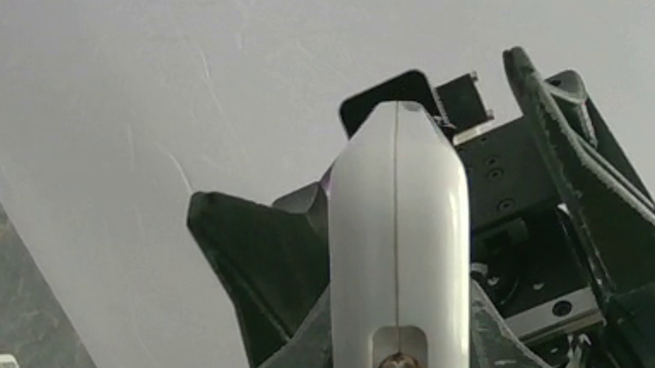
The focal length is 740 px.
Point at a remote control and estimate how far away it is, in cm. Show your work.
Pixel: (401, 254)
Opposite edges: (333, 328), (470, 324)
Apparent size = sqrt((470 - 333)^2 + (328 - 324)^2) = 137 px
Actual size ≈ 1.6 cm
Distance from the camera = focal length * actual size / apparent size = 740 * 1.6 / 137 = 8.6 cm
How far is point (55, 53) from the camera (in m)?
0.768
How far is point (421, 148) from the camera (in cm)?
9.0
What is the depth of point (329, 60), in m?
0.798
